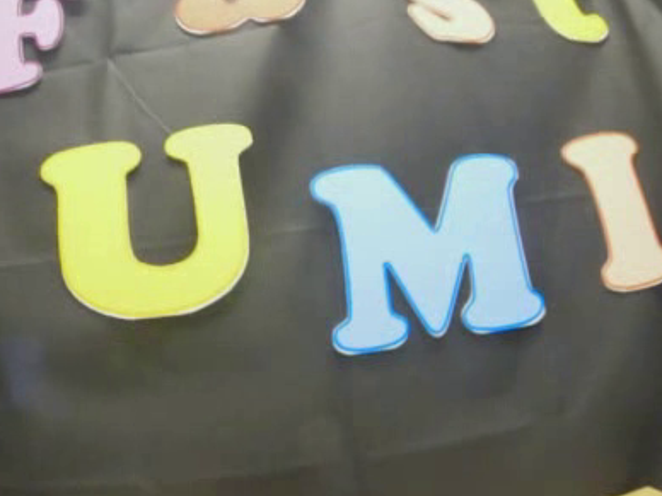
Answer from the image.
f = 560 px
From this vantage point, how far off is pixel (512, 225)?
0.943 m
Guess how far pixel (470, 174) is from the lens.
0.953 m
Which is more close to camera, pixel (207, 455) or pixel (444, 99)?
pixel (207, 455)
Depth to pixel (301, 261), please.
0.859 m
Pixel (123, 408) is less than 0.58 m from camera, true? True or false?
false
